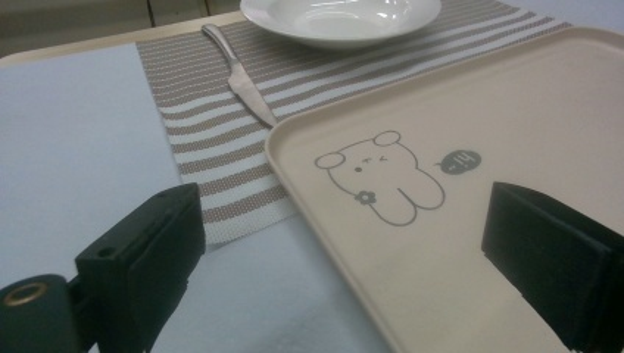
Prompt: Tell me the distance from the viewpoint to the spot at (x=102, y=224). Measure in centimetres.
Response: That's 18.2 centimetres.

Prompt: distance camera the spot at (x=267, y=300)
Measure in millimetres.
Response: Approximately 152 millimetres.

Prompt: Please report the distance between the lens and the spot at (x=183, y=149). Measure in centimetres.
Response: 22.5 centimetres.

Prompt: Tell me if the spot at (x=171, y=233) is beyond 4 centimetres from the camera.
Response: yes

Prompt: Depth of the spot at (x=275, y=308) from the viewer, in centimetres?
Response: Close to 15.0 centimetres.

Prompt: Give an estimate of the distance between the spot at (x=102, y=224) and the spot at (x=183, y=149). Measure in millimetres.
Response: The distance is about 70 millimetres.

